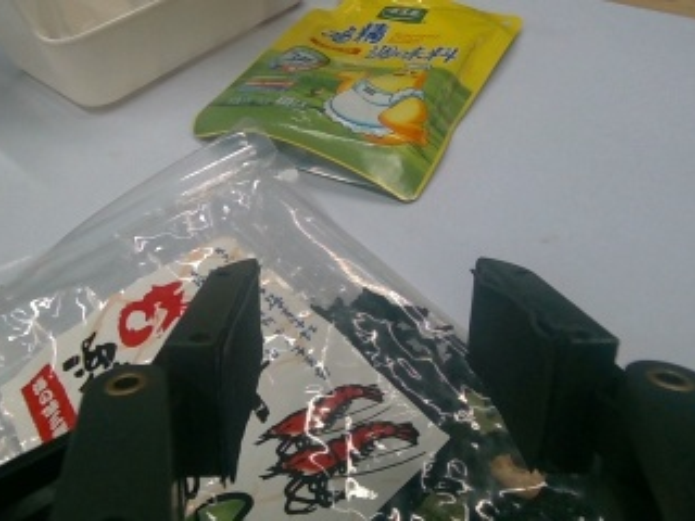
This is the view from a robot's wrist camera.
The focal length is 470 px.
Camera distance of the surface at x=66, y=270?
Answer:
0.21 m.
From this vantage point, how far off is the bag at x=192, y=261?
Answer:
0.19 m.
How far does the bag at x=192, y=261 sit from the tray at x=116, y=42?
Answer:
0.18 m.
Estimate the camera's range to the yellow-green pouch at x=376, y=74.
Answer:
0.28 m.
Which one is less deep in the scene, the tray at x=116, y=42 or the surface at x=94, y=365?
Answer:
The surface at x=94, y=365.
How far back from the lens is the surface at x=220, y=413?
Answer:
0.07 m.
